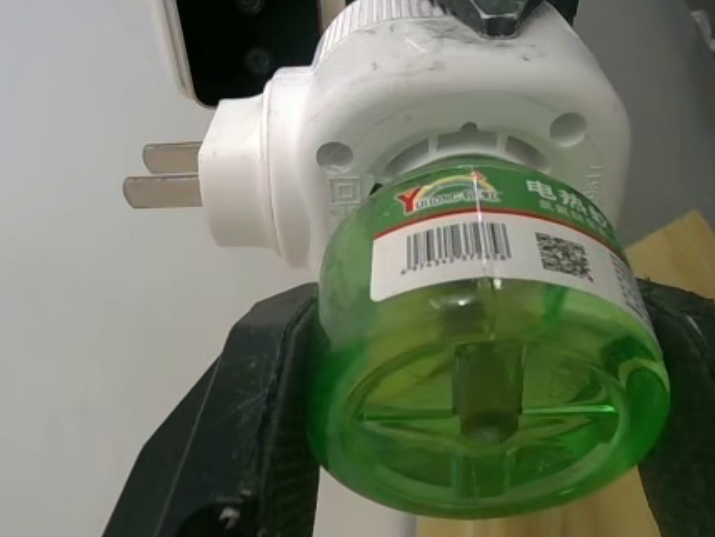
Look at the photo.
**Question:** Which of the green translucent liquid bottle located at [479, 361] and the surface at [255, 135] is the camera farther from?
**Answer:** Probably the surface at [255, 135].

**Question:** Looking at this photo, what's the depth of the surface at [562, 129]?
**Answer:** Maybe 0.101 m.

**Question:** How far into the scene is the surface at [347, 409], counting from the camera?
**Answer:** It's roughly 0.074 m from the lens.

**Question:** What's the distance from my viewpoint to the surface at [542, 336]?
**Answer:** It's about 0.068 m away.

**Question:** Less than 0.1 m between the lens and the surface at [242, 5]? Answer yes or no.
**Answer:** no

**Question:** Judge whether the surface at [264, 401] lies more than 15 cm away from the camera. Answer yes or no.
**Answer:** no

